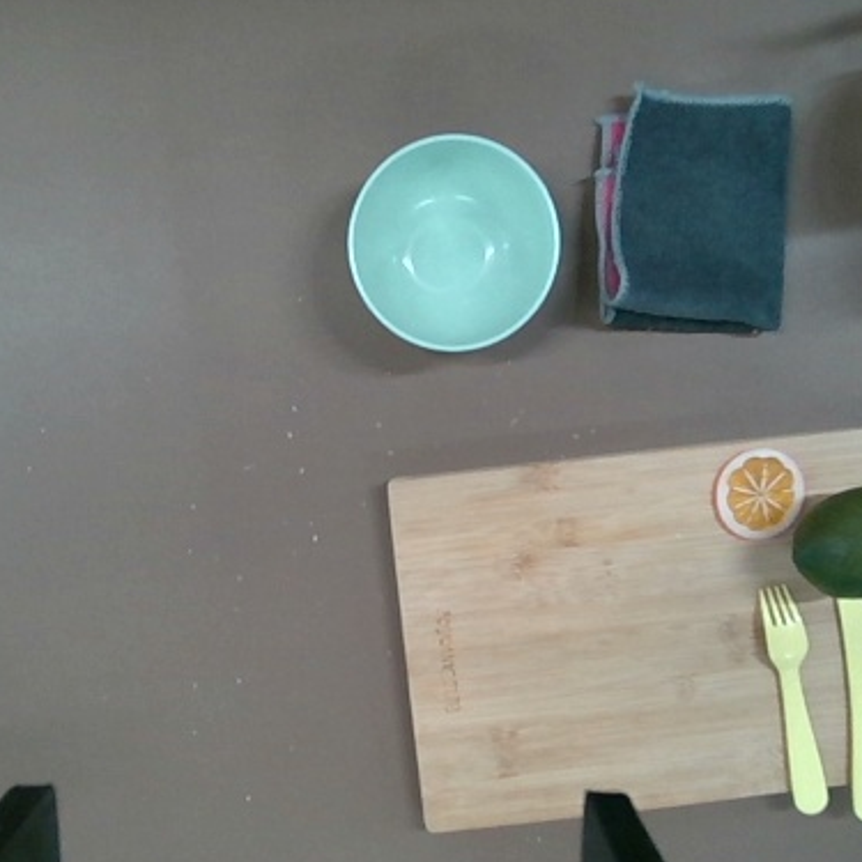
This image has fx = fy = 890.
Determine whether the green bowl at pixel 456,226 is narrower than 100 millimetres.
Nope.

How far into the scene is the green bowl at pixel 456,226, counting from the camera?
536 millimetres.

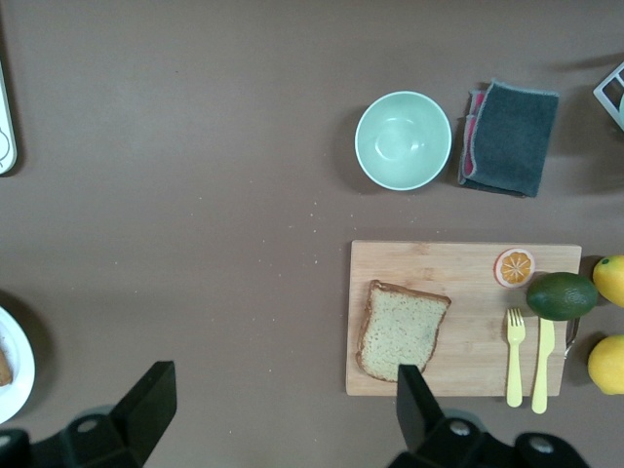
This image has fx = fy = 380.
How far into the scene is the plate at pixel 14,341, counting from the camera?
542 millimetres.

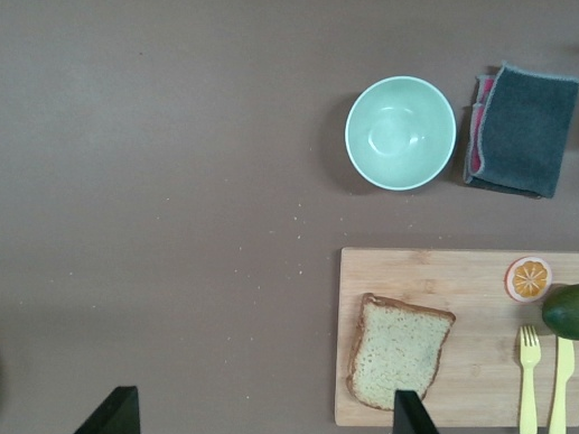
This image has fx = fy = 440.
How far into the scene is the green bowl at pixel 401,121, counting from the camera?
499 millimetres.

